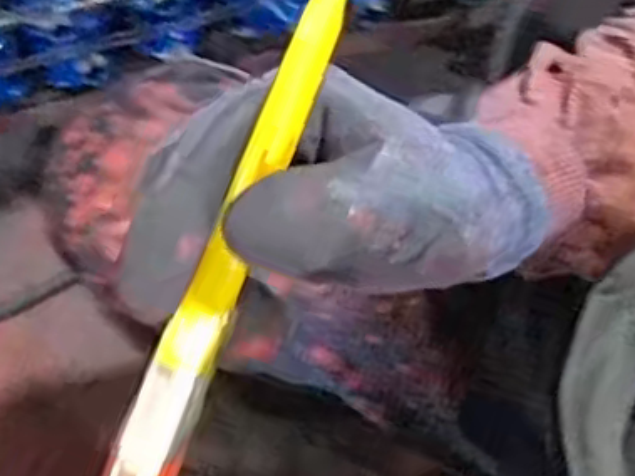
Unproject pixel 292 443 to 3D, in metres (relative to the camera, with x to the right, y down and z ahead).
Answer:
(-0.022, 0.176, 0.820)

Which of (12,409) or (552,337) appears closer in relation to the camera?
(552,337)

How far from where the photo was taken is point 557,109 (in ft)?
1.141

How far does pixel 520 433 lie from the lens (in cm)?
52.4

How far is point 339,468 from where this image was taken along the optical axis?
81.9 centimetres

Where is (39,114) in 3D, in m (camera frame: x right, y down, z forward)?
(-0.248, -0.110, 0.838)

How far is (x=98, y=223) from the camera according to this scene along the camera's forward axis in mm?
472

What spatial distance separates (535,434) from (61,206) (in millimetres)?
278

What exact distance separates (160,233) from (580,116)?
0.175m

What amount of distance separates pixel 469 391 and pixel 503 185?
0.226m

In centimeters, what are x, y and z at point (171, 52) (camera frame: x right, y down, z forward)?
(-12.8, -16.2, 82.8)

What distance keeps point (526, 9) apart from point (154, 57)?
13.44 inches

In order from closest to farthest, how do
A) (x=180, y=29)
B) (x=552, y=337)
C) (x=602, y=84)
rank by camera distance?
1. (x=602, y=84)
2. (x=552, y=337)
3. (x=180, y=29)

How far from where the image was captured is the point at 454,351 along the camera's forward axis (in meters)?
0.514

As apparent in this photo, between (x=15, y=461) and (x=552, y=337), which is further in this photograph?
(x=15, y=461)

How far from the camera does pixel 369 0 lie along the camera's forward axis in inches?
32.26

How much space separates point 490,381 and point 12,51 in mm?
483

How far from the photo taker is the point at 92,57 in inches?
30.86

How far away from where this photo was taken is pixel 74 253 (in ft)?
1.607

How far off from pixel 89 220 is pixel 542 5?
56.1 centimetres

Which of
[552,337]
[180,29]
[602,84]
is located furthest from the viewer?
[180,29]

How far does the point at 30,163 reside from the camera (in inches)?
36.87

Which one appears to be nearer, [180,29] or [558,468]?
[558,468]
